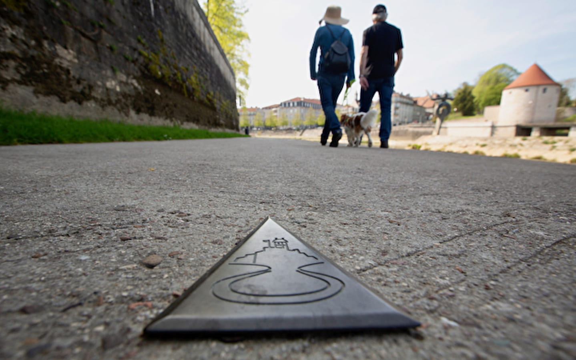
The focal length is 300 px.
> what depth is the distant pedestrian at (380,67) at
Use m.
About 3.589 metres.
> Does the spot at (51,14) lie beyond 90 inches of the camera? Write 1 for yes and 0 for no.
1
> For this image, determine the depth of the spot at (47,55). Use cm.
About 309.0 centimetres.
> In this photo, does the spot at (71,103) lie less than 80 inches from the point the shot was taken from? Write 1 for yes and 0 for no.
0
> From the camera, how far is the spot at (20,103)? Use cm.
About 285.2 centimetres.
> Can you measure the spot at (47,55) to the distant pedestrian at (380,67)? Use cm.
About 366.8 centimetres.
